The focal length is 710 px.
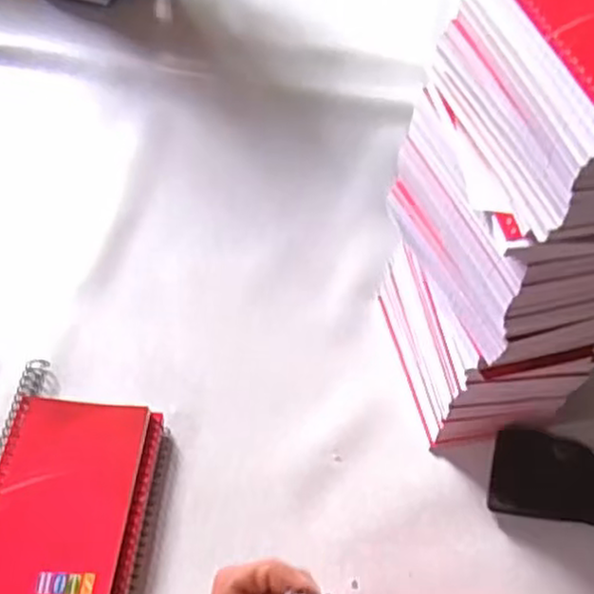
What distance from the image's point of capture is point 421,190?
416 mm

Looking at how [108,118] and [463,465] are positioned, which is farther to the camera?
[108,118]

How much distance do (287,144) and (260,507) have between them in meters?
0.34

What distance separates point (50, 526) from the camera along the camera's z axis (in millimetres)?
401

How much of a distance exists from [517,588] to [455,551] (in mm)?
40

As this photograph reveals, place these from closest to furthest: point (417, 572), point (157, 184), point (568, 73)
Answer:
1. point (568, 73)
2. point (417, 572)
3. point (157, 184)

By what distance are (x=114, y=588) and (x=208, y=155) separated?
0.38 meters

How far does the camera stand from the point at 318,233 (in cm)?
59.0

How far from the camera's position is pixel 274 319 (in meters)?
0.53

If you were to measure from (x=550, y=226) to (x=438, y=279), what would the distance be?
11.7 cm

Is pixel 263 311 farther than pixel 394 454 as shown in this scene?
Yes

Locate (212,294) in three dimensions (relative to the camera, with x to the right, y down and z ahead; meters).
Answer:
(-0.064, -0.001, 0.542)

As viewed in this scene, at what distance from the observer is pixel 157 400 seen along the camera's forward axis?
477 mm

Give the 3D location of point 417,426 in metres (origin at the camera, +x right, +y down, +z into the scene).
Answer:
(0.081, 0.088, 0.474)

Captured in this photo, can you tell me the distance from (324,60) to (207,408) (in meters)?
0.41

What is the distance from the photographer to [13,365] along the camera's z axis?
0.48 m

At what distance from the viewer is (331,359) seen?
51.0cm

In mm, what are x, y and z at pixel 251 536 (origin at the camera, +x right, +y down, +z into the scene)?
(-27, 145, 422)

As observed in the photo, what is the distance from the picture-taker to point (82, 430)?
43.8 cm

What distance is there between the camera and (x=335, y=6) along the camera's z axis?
31.55 inches

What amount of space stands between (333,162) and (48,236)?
0.25 meters

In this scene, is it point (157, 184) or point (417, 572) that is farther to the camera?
point (157, 184)

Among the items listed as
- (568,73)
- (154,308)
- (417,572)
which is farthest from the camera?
(154,308)
